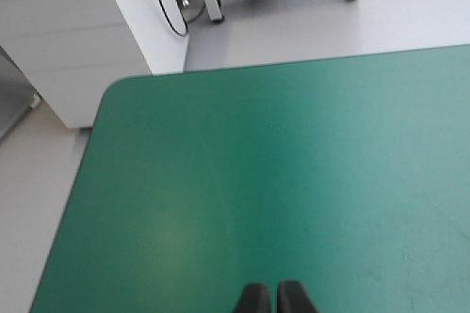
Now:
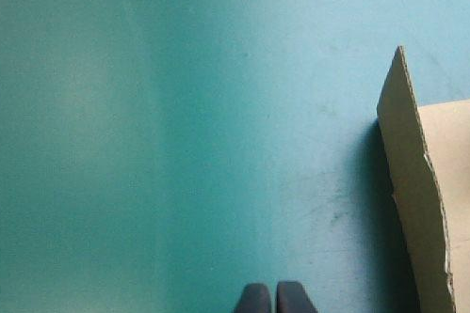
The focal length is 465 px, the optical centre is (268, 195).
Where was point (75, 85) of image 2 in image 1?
[180, 255]
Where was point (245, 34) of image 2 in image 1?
[309, 218]
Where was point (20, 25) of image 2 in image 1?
[146, 212]
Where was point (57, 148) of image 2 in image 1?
[161, 304]
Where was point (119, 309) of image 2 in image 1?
out of view
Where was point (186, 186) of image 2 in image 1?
out of view
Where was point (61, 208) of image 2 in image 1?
out of view
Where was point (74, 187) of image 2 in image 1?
out of view
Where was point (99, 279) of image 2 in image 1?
out of view
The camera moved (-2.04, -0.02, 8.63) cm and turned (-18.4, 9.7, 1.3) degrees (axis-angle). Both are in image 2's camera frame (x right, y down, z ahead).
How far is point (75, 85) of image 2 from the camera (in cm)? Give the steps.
Match in image 1: (180, 255)
Lens distortion: small
Corrected for the turn = (180, 255) rotated by (18.4, -9.7, -1.3) degrees = (93, 106)
Shift in y = 106 - 85 = 21 px
Pixels from centre = 106 - 195 = -89 px
Depth = (focal length · move down - pixels from centre · move ahead) / shift = (465 · (-0.02) - (-89) · 8.63) / 21 = (-9.3 - (-768.07)) / 21 = 758.77 / 21 = 36.1 cm
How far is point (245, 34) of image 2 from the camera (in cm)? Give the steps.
Match in image 1: (309, 218)
Lens distortion: small
Corrected for the turn = (309, 218) rotated by (18.4, -9.7, -1.3) degrees = (228, 65)
Shift in y = 65 - 34 = 31 px
Pixels from centre = 65 - 195 = -130 px
Depth = (focal length · move down - pixels from centre · move ahead) / shift = (465 · (-0.02) - (-130) · 8.63) / 31 = (-9.3 - (-1121.9)) / 31 = 1112.6 / 31 = 35.9 cm
